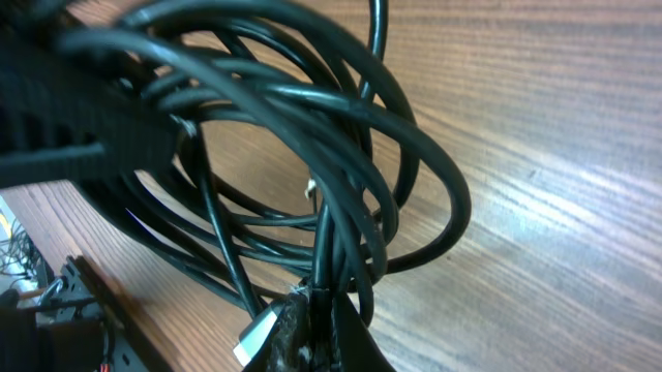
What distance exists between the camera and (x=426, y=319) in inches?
10.35

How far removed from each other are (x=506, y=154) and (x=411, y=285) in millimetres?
127

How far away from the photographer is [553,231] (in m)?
0.23

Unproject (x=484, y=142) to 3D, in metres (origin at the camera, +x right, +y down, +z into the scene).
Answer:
(0.124, -0.034, 0.266)

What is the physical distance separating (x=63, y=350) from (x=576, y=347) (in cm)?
46.1

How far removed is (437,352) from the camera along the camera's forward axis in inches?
10.06

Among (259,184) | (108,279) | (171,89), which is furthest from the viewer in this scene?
(108,279)

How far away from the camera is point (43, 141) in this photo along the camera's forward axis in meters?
0.07

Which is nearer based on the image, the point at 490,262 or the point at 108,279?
the point at 490,262

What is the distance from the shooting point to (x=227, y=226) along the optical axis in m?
0.10

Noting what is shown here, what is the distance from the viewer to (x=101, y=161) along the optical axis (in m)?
0.07

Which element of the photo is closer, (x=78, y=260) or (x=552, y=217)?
(x=552, y=217)

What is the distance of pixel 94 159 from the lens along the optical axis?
7.4 centimetres

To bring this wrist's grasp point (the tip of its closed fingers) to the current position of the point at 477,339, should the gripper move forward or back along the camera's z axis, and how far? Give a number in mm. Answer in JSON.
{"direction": "forward", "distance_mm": 150}

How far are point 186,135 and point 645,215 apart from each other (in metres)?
0.27

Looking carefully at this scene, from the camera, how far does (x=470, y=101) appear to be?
0.906 ft

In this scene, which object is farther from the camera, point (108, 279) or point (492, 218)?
point (108, 279)

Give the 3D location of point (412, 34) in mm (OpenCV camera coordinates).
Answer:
(78, -139, 310)

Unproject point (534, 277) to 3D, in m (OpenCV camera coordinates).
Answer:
(0.145, 0.066, 0.235)

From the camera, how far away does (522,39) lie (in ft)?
0.87

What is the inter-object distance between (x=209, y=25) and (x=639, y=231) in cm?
27.4

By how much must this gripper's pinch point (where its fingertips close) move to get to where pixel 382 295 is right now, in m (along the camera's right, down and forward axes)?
(0.046, 0.058, 0.188)

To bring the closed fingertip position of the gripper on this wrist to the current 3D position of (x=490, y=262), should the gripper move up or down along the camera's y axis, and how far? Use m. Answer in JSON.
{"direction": "down", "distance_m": 0.024}

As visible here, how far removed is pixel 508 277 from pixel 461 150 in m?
0.10

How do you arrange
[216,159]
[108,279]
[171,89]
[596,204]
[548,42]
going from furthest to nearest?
[108,279] > [216,159] > [548,42] > [596,204] > [171,89]

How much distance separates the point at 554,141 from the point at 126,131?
27.1 cm

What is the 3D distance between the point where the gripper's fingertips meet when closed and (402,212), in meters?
0.20
